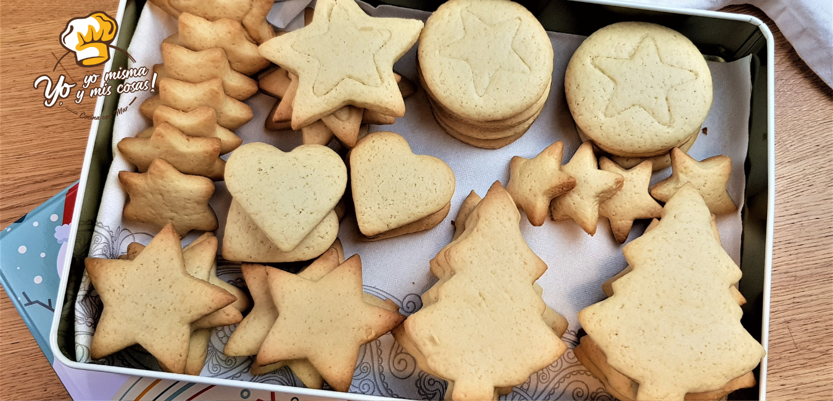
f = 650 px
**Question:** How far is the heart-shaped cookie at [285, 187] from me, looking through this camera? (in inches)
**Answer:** 10.7in

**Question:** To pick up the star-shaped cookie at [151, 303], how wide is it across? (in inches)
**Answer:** 2.0in

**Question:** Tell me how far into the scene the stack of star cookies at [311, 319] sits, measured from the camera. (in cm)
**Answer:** 27.1cm

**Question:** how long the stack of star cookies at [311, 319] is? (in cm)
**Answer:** 7.0cm

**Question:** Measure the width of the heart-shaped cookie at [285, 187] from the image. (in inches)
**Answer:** 1.9in

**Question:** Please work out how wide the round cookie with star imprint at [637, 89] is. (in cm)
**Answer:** 6.1cm

